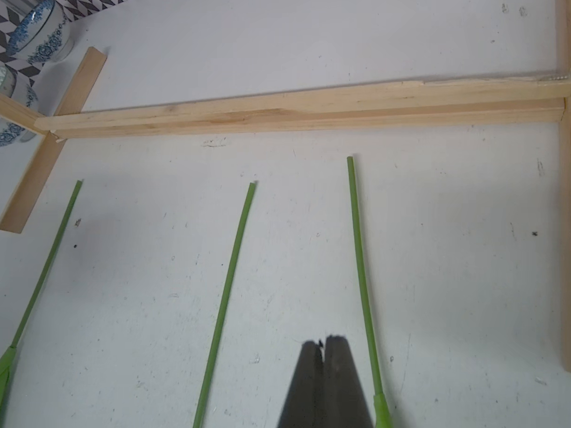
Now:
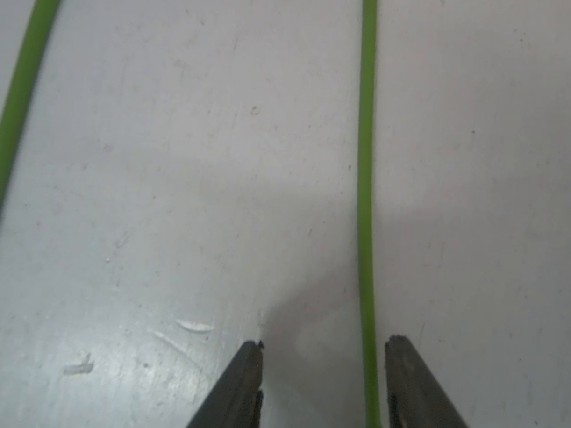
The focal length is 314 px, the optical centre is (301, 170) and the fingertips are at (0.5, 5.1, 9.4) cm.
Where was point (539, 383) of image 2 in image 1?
[490, 371]
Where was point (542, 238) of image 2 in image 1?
[473, 278]
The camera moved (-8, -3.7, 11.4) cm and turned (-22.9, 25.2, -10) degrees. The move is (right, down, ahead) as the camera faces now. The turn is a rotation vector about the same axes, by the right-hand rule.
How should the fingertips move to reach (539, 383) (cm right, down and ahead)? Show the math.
In image 1: (490, 371)
Lens distortion: small
Without the rotation = (490, 371) rotated by (22.9, -25.2, 10) degrees = (301, 222)
Shift in x = 301 - 539 = -238 px
Pixels from centre = 301 - 301 = 0 px
Depth = (focal length * move right - pixels from centre * move ahead) / shift = (314 * (-8) - 0 * 11.4) / (-238) = (-2512 - 0) / (-238) = -2512 / (-238) = 10.6 cm
Right of the camera ≈ 8.0 cm
Down from the camera ≈ 6.8 cm
From the fingertips = (right, down, depth) - fingertips = (8.0, 6.8, 10.6) - (0.5, 5.1, 9.4) = (7.5, 1.7, 1.2) cm
Between the fingers? no
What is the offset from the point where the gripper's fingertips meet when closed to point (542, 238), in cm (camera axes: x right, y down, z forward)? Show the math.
In image 1: (473, 278)
Lens distortion: small
Without the rotation = (473, 278) rotated by (22.9, -25.2, 10) degrees = (307, 155)
Shift in x = 307 - 542 = -235 px
Pixels from centre = 307 - 301 = 6 px
Depth = (focal length * move right - pixels from centre * move ahead) / shift = (314 * (-8) - 6 * 11.4) / (-235) = (-2512 - 68.4) / (-235) = -2580.4 / (-235) = 11.0 cm
Right of the camera ≈ 8.4 cm
Down from the camera ≈ 2.2 cm
From the fingertips = (right, down, depth) - fingertips = (8.4, 2.2, 11.0) - (0.5, 5.1, 9.4) = (7.9, -2.9, 1.6) cm
Between the fingers? no
